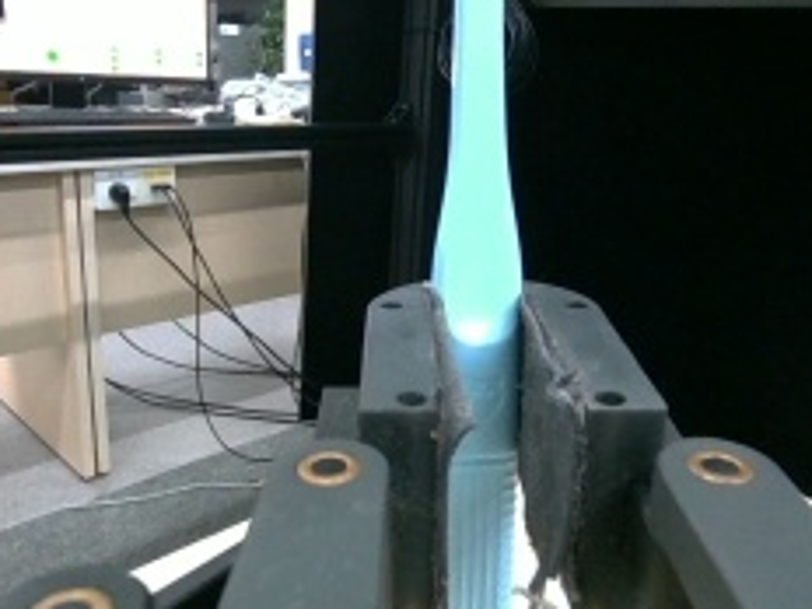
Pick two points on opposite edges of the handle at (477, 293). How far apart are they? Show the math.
True size ~ 1.0 cm
Edge pixels: (439, 293), (519, 294)
Apparent size = sqrt((519 - 439)**2 + (294 - 293)**2) = 80 px
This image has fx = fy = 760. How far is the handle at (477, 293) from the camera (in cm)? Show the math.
Depth = focal length * true size / apparent size = 760 * 1.0 / 80 = 9.5 cm
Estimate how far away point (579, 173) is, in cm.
123.2
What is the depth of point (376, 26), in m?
1.27
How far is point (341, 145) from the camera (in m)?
1.22
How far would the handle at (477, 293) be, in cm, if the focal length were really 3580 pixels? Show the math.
Depth = focal length * true size / apparent size = 3580 * 1.0 / 80 = 44.8 cm
